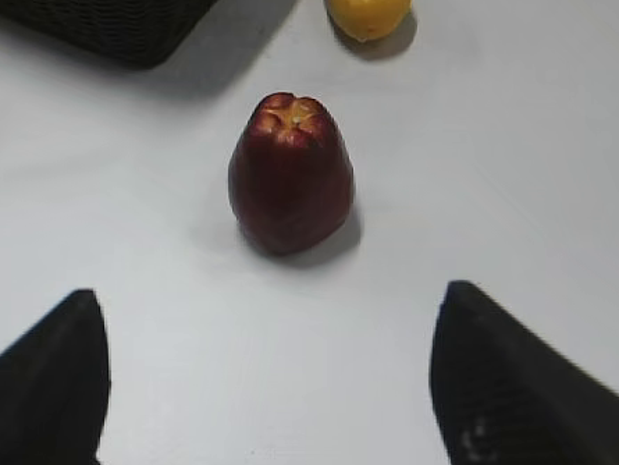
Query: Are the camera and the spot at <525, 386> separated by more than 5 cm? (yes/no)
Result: yes
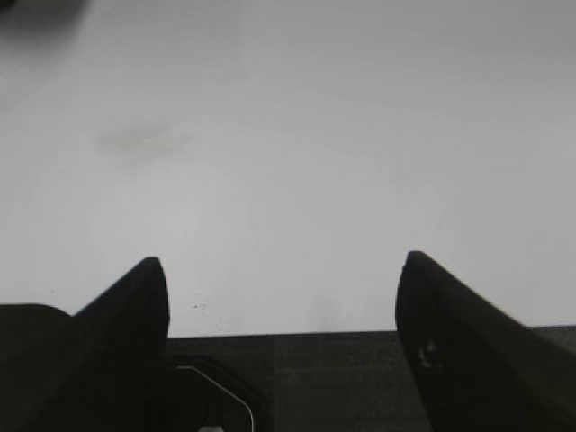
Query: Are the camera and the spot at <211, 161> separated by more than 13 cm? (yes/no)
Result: yes
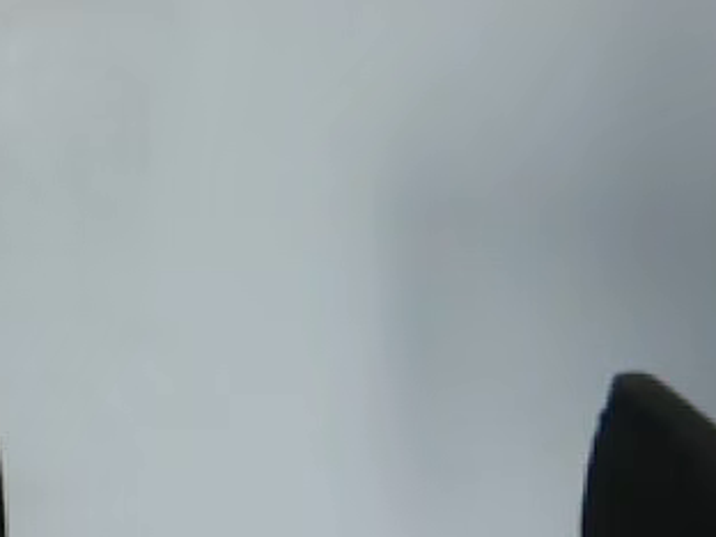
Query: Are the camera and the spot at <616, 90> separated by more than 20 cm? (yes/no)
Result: yes
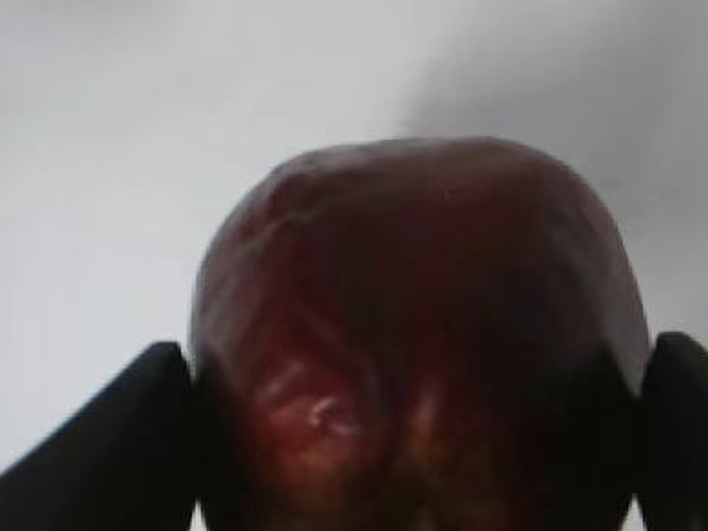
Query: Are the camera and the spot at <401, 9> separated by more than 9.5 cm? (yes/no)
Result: yes
